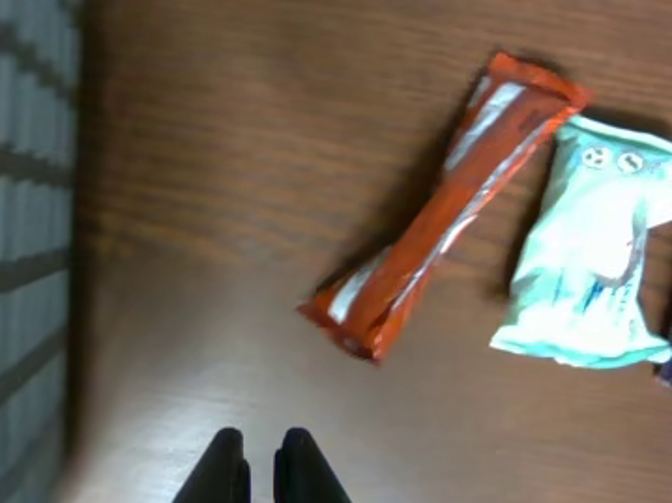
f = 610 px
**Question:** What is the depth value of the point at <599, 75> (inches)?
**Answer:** Roughly 13.2 in

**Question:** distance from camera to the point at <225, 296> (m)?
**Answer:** Roughly 0.320 m

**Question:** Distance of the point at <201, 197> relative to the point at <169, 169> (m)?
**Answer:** Roughly 0.022 m

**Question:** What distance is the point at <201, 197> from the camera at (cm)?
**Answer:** Roughly 31.6 cm

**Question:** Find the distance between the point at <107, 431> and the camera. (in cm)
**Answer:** Roughly 31.7 cm

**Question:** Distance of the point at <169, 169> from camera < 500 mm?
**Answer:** Yes

